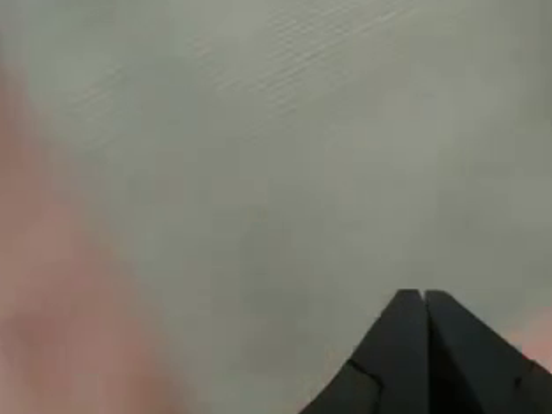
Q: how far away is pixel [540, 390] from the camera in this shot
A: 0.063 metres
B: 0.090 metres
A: A
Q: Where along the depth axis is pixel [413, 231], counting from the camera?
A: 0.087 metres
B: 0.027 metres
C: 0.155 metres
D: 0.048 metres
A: C
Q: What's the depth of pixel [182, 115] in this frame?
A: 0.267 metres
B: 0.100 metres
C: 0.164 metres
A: C
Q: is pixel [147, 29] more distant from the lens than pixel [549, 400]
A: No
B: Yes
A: B
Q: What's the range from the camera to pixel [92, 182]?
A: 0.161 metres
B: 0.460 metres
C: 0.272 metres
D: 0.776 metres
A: A
